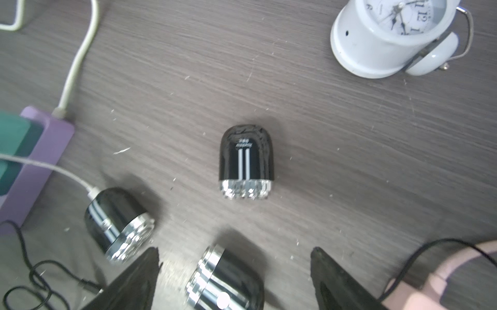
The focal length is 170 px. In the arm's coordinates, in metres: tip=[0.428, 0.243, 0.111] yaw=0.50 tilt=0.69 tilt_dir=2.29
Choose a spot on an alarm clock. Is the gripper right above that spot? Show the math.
Alarm clock: pixel (389, 36)
Going straight down, the gripper lands at: (256, 225)
Error right in the image ≈ 0.119 m
Error up in the image ≈ 0.155 m
Image right, in the arm's axes = (cos(yaw), sin(yaw)) = (cos(0.50), sin(0.50)) = (0.878, 0.479)
Image up, in the arm's axes = (-sin(yaw), cos(yaw)) = (-0.479, 0.878)
Move = error right × image right + error up × image up = 0.119 × (0.878, 0.479) + 0.155 × (-0.479, 0.878) = (0.030, 0.193) m
New position = tip + move = (0.428, 0.243) + (0.030, 0.193) = (0.458, 0.436) m
Length of the move = √(0.030² + 0.193²) = 0.195 m
Lined up (within 0.02 m)? 0.195 ≥ 0.02, so no
